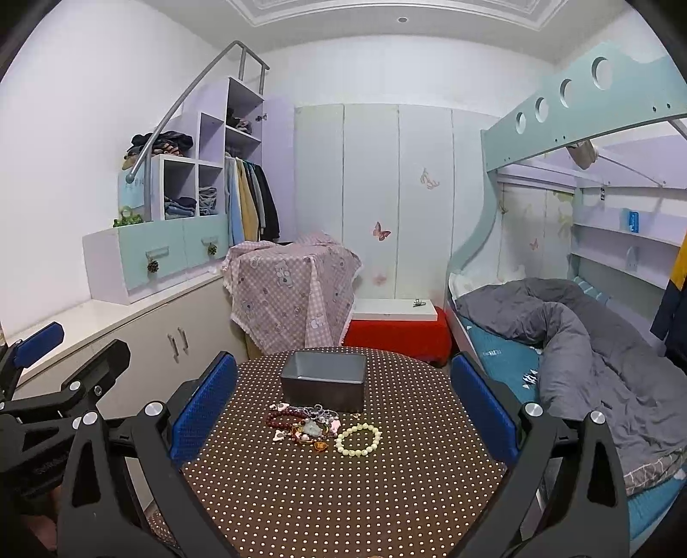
Range to pixel [331, 130] (metres)? Number only.
1.71

Which is the more faraway one, pixel [300, 89] or pixel [408, 500]?
pixel [300, 89]

Depth check: which is nearer the camera, pixel [226, 321] or pixel [283, 184]?
pixel [226, 321]

I want to know how far pixel [330, 107] is from the camera. Answer in metres. Number only.
1.66

Find the distance between pixel [271, 300] and the camera. Answer in metres. Number only.
1.29

Work out how far pixel [408, 500] is from pixel [271, 300]. Answer in metres. Number only.
1.15

